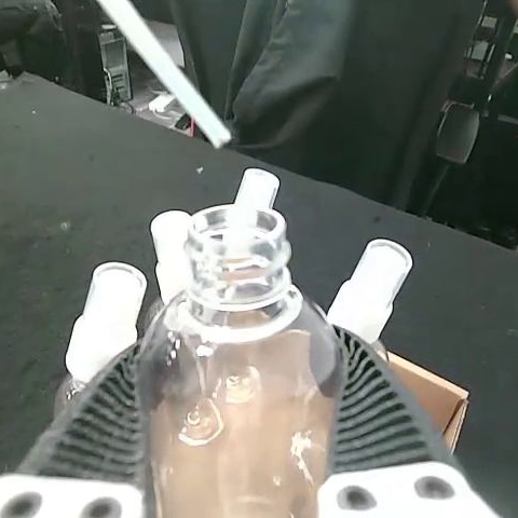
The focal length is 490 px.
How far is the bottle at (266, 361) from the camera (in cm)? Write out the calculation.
True size ≈ 3.9 cm
Endpoints: (164, 361), (340, 361)
Apparent size = 340 - 164 = 176 px
Distance from the camera = focal length * true size / apparent size = 490 * 3.9 / 176 = 10.9 cm
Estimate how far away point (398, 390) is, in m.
0.099
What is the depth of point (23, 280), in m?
0.353
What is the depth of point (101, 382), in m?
0.102
